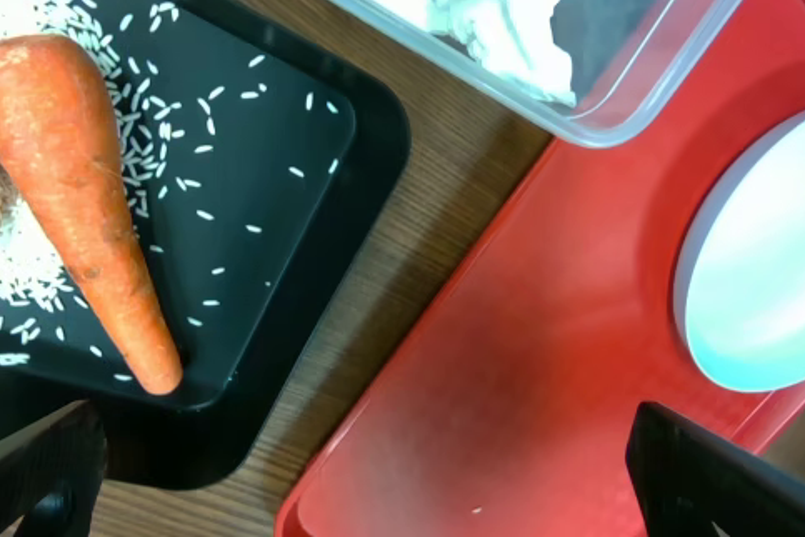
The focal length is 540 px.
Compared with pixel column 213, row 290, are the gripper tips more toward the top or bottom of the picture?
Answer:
bottom
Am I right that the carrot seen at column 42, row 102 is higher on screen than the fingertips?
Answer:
yes
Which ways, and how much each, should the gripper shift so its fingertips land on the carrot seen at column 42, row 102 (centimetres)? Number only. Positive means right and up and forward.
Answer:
[-9.7, 3.8, 9.1]
